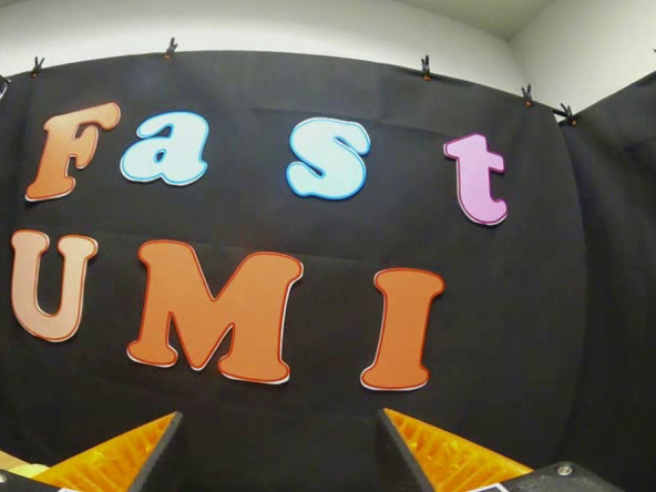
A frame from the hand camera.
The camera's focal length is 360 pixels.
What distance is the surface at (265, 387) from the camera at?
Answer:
Approximately 70.8 centimetres.
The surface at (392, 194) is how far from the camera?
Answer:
Approximately 88.1 centimetres.
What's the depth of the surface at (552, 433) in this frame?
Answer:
Approximately 75.0 centimetres.
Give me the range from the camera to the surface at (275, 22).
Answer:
Approximately 164.6 centimetres.
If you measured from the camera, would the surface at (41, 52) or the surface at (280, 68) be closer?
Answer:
The surface at (280, 68).
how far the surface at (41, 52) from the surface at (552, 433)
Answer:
Approximately 303.8 centimetres.
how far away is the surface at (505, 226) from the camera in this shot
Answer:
Approximately 90.5 centimetres.
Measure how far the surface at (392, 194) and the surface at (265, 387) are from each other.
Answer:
Approximately 59.3 centimetres.
